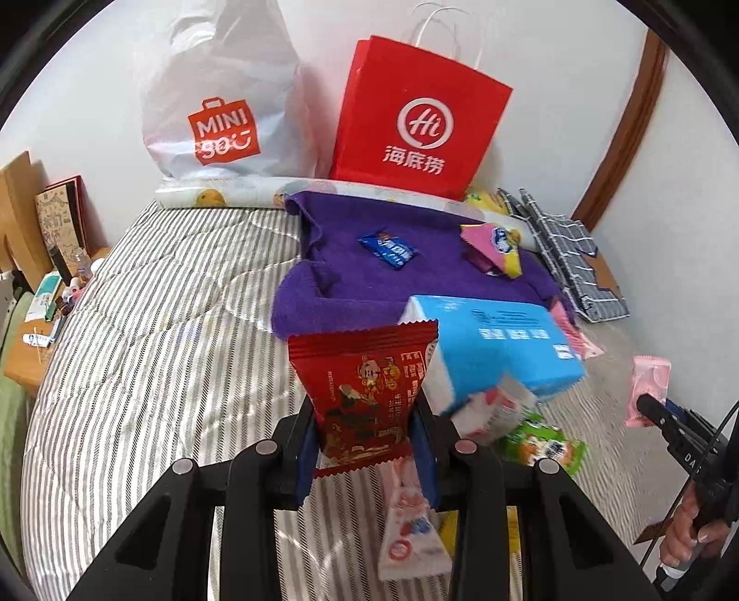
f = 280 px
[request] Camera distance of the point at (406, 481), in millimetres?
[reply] approximately 148 mm
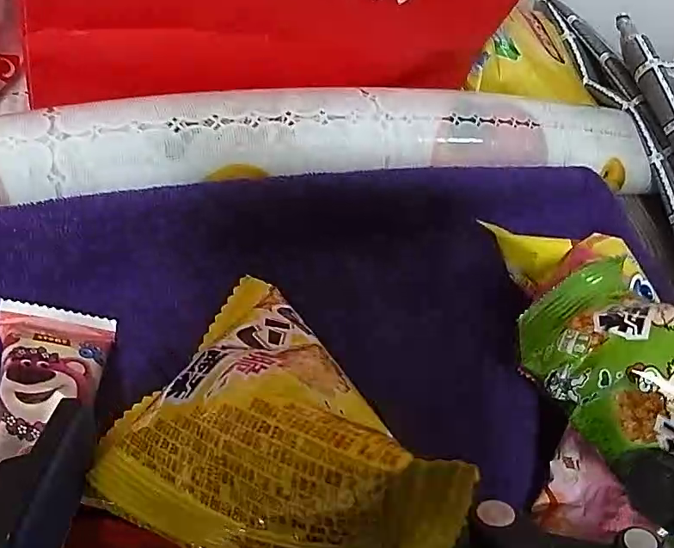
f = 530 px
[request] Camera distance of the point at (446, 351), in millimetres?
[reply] approximately 199 mm
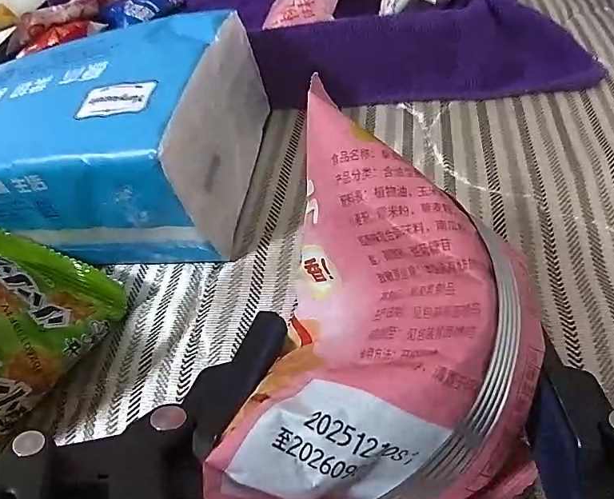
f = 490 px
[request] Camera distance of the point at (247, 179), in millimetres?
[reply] approximately 185 mm
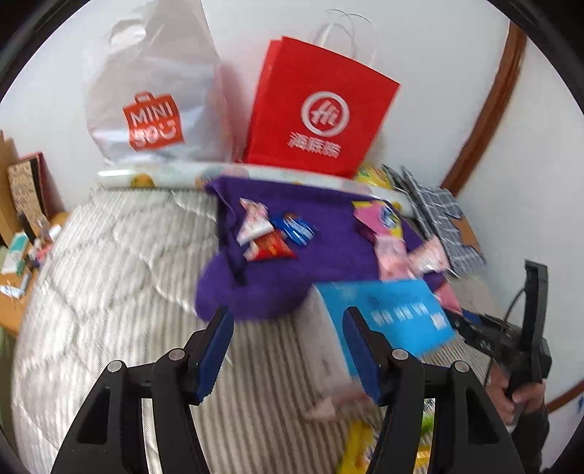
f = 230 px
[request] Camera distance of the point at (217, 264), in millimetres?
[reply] approximately 191 mm
